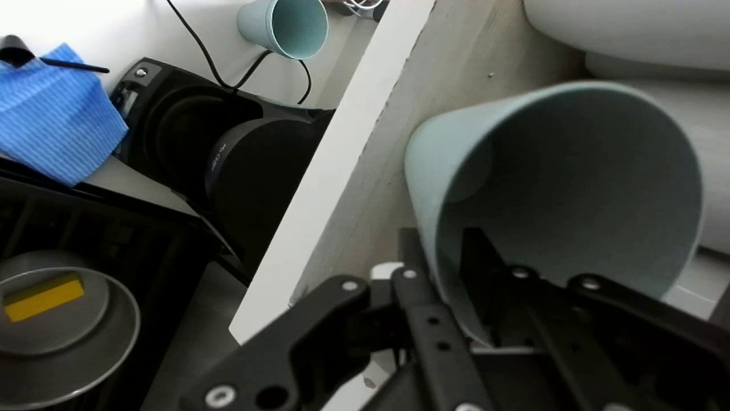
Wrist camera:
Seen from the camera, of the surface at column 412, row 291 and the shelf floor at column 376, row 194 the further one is the shelf floor at column 376, row 194.
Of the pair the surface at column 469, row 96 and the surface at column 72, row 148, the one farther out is the surface at column 72, row 148.
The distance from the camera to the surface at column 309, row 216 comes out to 23.4 cm.
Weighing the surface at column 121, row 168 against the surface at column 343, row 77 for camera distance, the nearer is the surface at column 121, row 168.
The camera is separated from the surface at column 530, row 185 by 22.0 cm.
